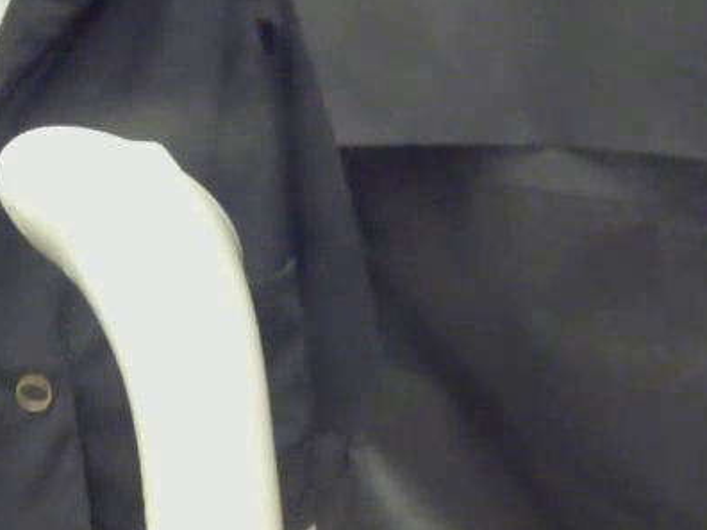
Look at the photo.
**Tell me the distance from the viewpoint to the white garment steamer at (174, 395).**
10.8 cm from the camera.

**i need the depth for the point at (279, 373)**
Around 38.7 cm.

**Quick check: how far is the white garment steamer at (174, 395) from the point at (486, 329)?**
It's about 51.2 cm.

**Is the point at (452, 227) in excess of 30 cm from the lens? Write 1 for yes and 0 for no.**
1

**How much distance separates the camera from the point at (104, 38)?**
It's 28.6 cm away.

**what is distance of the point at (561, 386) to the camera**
I'd say 52.2 cm.

